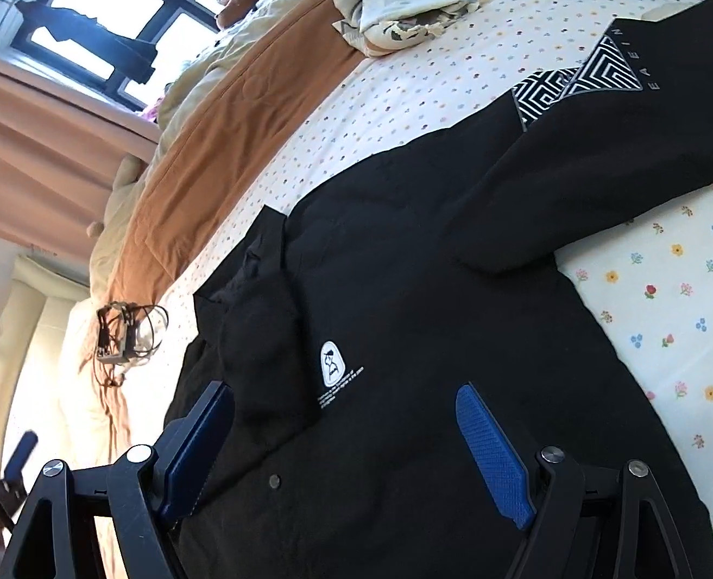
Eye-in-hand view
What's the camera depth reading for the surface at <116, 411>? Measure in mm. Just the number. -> 618
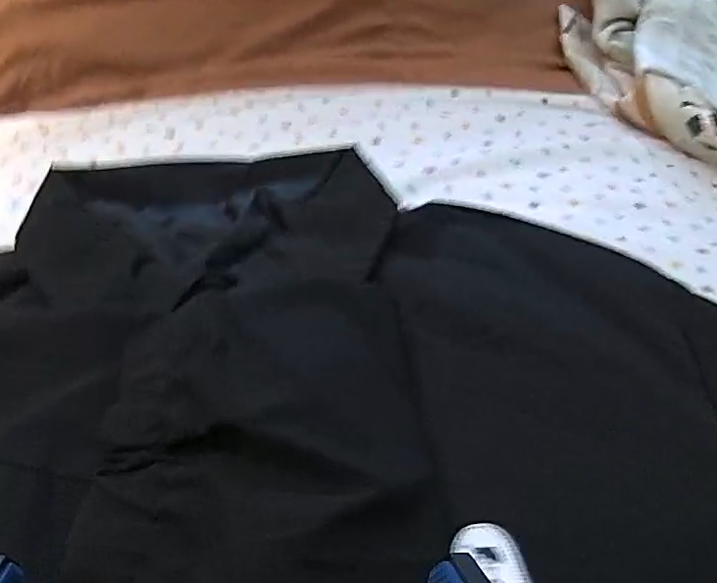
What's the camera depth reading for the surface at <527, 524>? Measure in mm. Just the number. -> 180
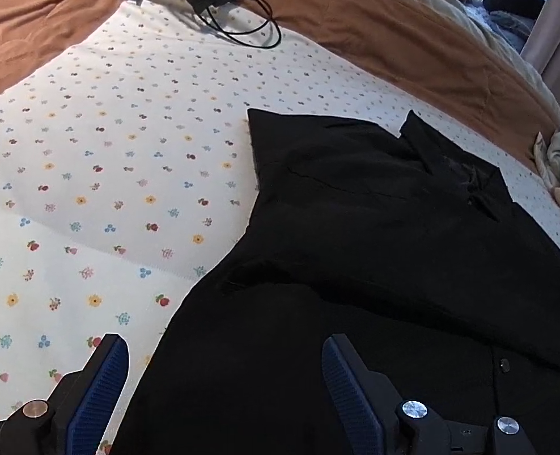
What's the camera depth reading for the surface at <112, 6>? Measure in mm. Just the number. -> 394
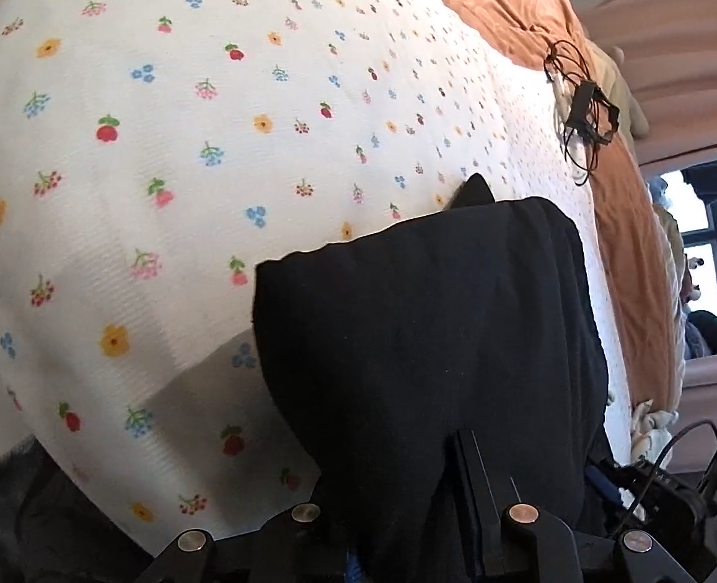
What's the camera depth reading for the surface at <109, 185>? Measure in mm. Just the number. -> 83
